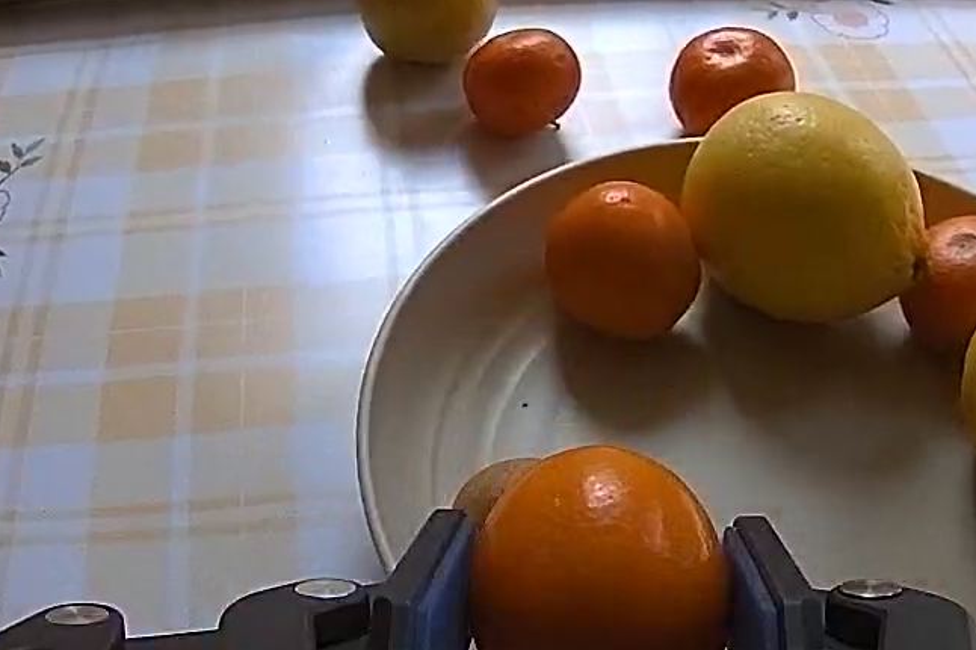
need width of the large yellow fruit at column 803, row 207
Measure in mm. 54 millimetres
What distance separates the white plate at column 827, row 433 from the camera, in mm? 264 millimetres
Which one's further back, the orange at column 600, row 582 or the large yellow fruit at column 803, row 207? The large yellow fruit
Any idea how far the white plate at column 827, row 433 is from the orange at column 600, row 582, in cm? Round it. 15 centimetres
